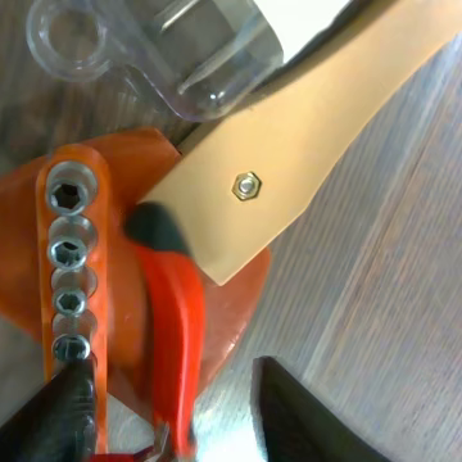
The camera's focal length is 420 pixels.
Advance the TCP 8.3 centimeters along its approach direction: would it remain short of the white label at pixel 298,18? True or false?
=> False.
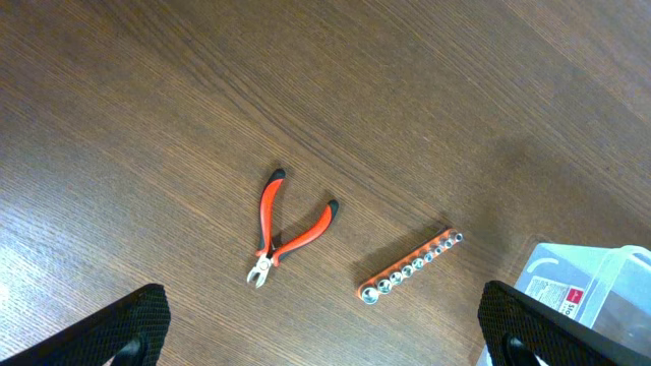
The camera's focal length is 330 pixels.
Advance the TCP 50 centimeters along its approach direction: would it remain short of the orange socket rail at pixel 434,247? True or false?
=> False.
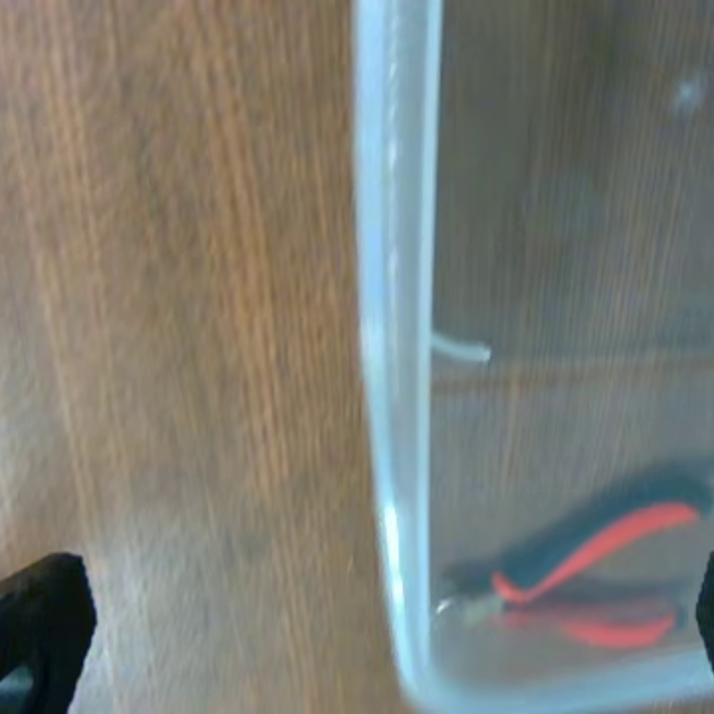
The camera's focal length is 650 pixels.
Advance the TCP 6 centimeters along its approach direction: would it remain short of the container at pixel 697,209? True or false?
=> True.
